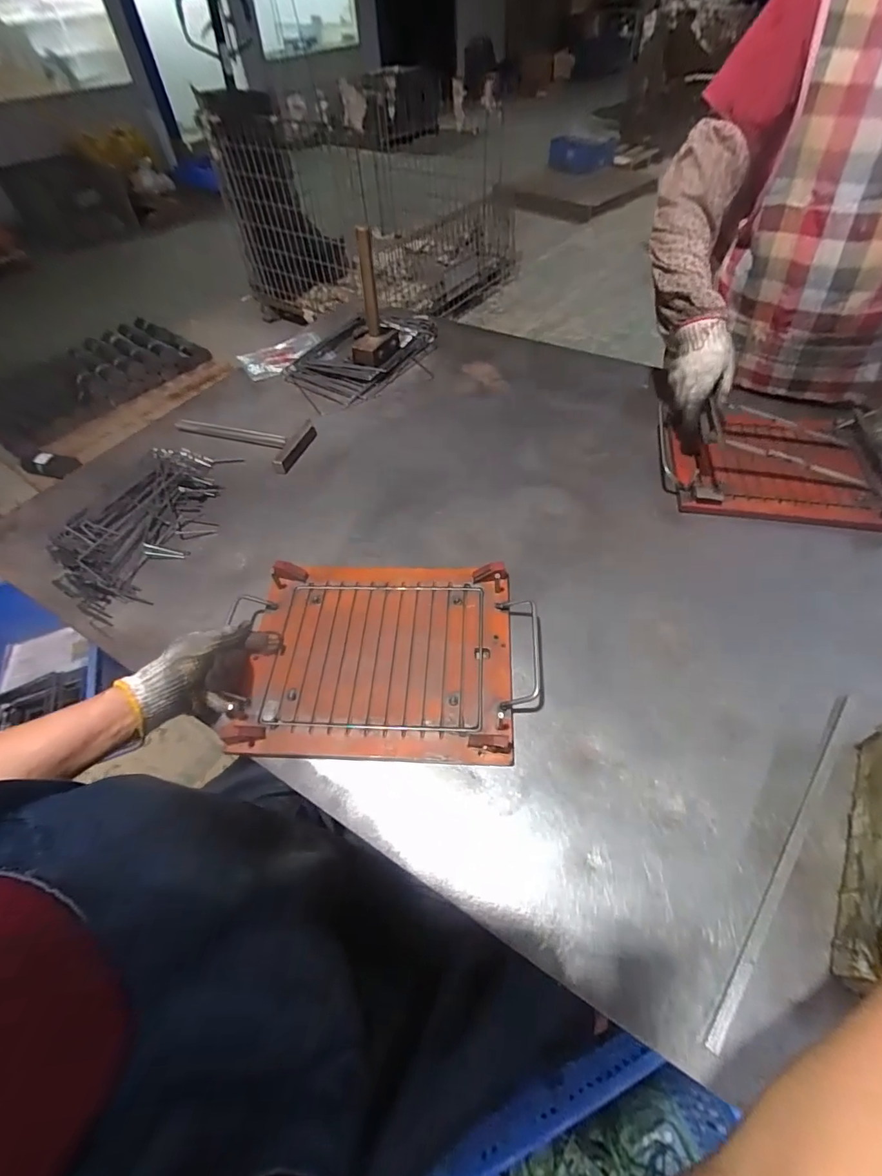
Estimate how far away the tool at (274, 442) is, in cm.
84.9
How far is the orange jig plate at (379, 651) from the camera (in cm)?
55.9
